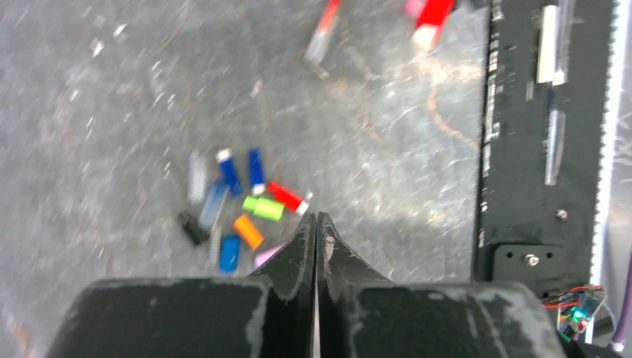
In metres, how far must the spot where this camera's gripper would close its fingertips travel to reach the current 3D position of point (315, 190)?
0.151

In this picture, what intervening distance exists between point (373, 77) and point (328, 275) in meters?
0.249

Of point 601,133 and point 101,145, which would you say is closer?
point 101,145

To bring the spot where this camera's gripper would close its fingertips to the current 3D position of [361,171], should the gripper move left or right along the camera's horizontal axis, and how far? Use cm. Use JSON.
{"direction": "right", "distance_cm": 4.0}

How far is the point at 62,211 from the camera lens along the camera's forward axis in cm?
28.9

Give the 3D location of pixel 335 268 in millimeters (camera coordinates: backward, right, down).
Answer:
(-84, 4, 23)

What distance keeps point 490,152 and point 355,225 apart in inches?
5.73

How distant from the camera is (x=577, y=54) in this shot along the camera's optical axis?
0.300 m

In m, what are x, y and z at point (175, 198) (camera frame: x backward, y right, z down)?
(-0.294, -0.133, 0.017)

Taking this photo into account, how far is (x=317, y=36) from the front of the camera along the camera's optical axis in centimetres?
28.7

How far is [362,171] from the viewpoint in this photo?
11.86 inches

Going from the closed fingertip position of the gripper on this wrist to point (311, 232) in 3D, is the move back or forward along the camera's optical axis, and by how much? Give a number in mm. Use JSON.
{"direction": "back", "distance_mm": 34}

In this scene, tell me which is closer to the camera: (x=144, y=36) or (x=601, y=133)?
(x=144, y=36)

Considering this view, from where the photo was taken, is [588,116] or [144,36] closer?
[144,36]

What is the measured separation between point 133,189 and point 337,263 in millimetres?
269

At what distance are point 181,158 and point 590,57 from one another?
392 mm

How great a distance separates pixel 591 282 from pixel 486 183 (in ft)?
0.492

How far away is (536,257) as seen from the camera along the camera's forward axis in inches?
12.24

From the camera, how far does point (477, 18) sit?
0.966 ft

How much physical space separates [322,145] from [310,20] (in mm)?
112

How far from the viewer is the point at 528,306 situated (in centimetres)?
3.3

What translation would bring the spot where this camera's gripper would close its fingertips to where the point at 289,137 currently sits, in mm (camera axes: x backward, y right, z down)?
(-145, -27, -57)

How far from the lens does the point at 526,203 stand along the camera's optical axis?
310 mm

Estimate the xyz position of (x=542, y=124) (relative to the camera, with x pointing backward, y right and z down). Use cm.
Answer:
(-30.5, 21.2, -5.3)

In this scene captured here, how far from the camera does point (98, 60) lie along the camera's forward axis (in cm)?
28.0
